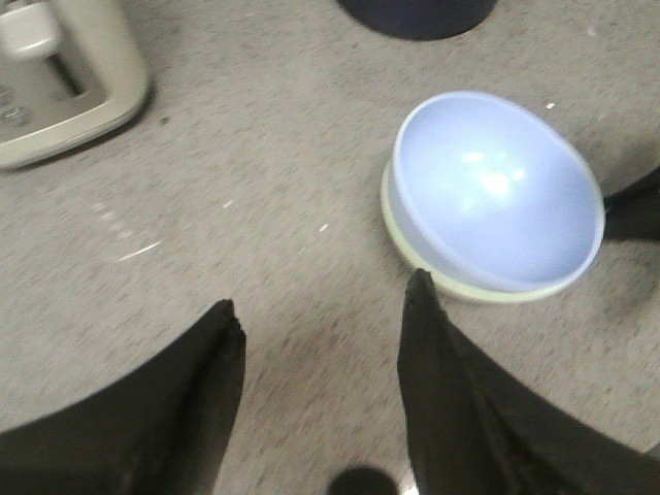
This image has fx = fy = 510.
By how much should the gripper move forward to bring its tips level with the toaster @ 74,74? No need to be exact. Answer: Close to 0.23 meters.
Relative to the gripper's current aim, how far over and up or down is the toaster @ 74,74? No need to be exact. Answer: Move 0.15 meters to the left and 0.05 meters up to align with the toaster @ 74,74.
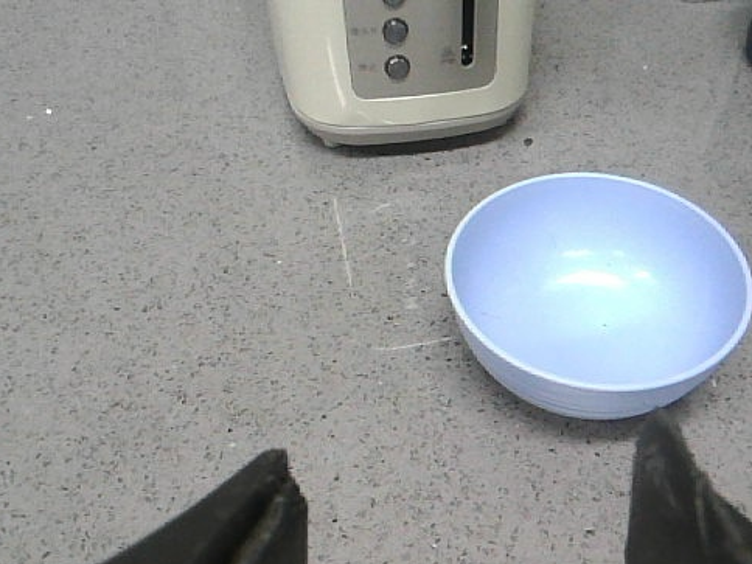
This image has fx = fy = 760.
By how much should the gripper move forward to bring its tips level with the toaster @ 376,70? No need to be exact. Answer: Close to 0.35 meters.
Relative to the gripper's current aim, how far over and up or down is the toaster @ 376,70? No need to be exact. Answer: Move 0.05 meters to the left and 0.06 meters up to align with the toaster @ 376,70.
